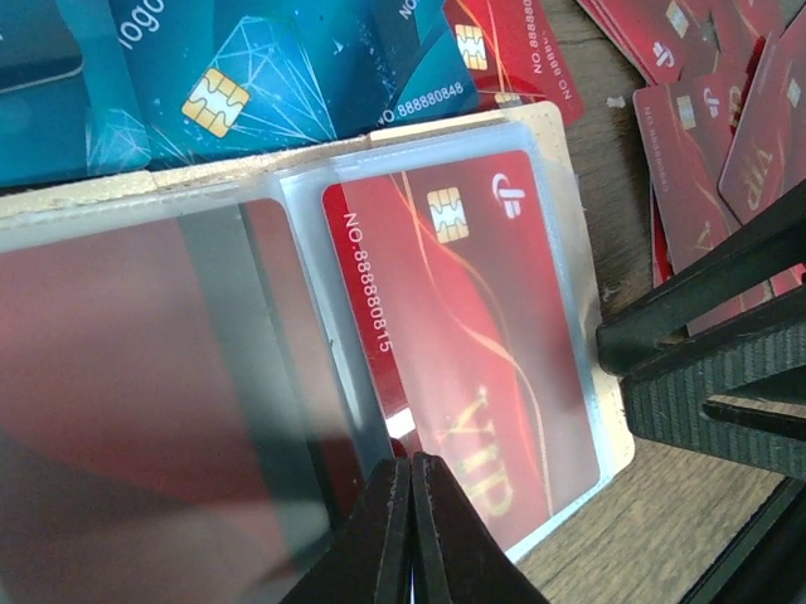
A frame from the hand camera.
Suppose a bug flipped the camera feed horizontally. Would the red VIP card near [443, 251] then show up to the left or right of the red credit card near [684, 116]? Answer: Right.
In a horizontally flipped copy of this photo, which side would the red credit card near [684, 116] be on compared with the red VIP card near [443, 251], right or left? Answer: Left.
